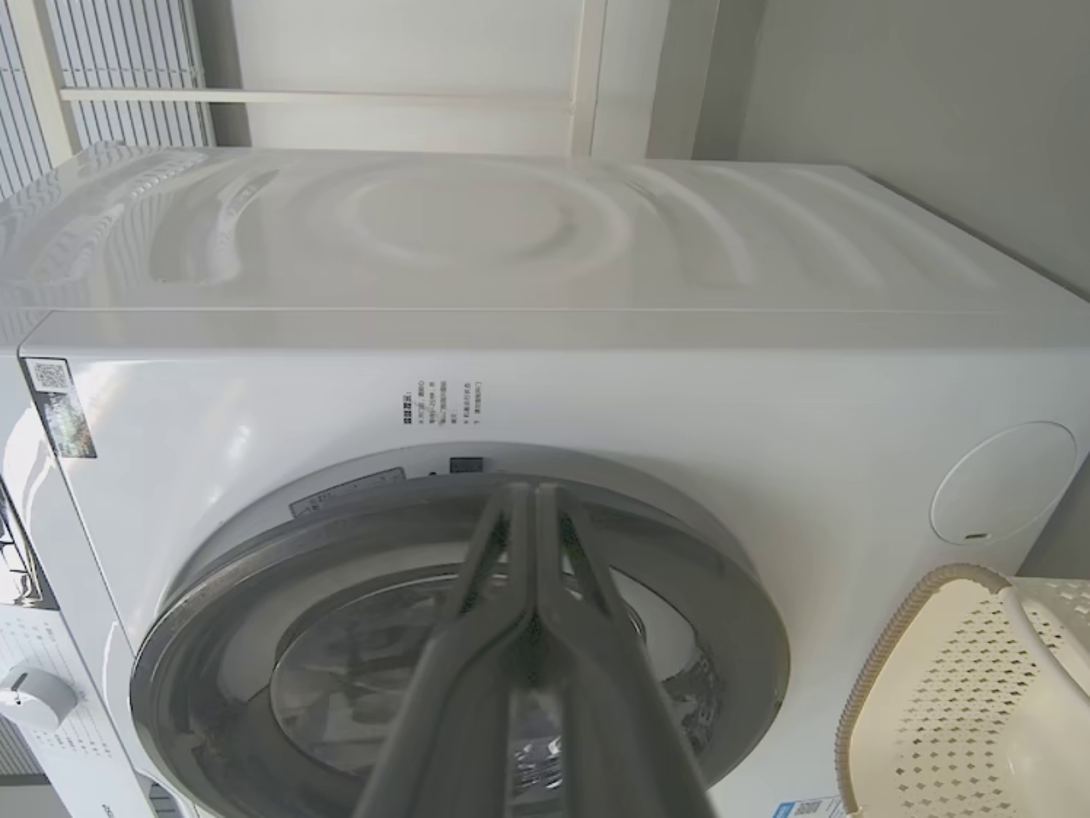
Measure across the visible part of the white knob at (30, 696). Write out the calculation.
True span: about 5.4 cm
Edge pixels: (2, 681), (64, 716)
Apparent span = sqrt((64 - 2)^2 + (716 - 681)^2) = 71 px
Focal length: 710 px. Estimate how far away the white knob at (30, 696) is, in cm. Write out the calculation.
Distance from the camera = focal length * true span / apparent span = 710 * 5.4 / 71 = 54.0 cm
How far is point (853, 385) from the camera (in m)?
0.449
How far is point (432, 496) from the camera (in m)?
0.429
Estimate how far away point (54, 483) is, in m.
0.447
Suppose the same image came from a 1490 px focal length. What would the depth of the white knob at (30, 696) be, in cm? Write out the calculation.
Distance from the camera = focal length * true span / apparent span = 1490 * 5.4 / 71 = 113.3 cm
